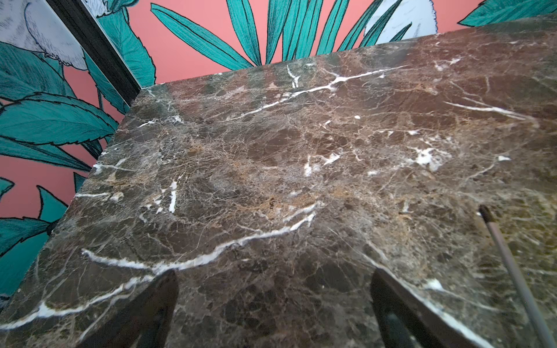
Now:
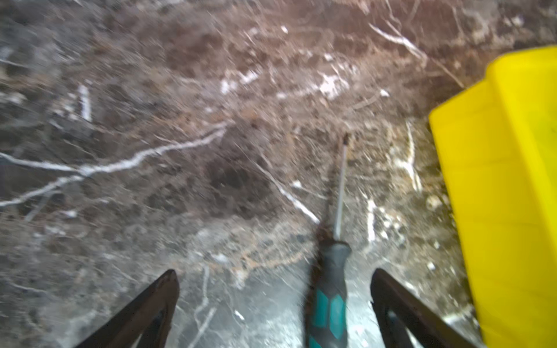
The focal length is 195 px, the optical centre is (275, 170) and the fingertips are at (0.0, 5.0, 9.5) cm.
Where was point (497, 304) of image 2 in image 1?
out of view
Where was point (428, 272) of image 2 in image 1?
out of view
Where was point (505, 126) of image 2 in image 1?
out of view
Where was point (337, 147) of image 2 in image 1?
[473, 227]
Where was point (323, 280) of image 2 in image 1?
out of view
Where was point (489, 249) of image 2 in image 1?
out of view
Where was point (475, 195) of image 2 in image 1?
out of view
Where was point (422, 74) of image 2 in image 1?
[541, 135]
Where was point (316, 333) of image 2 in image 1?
out of view
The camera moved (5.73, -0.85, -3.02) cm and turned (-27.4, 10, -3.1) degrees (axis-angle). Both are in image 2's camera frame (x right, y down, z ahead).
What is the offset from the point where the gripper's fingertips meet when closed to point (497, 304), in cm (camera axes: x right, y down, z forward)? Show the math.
In image 1: out of view, so can't triangulate
Depth by eye ≈ 16.2 cm
Right of the camera ≈ 18.5 cm
Down from the camera ≈ 10.5 cm
From the fingertips = (right, down, depth) - fingertips = (18.5, 10.5, 16.2) - (0.0, 5.0, 9.5) = (18.5, 5.5, 6.7) cm
Would the fingertips close on that exact spot? no
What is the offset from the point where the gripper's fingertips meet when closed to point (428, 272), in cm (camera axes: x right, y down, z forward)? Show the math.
In image 1: out of view, so can't triangulate
Depth by eye ≈ 18.8 cm
Right of the camera ≈ 14.7 cm
Down from the camera ≈ 9.3 cm
From the fingertips = (right, down, depth) - fingertips = (14.7, 9.3, 18.8) - (0.0, 5.0, 9.5) = (14.7, 4.3, 9.3) cm
Would the fingertips close on that exact spot? no
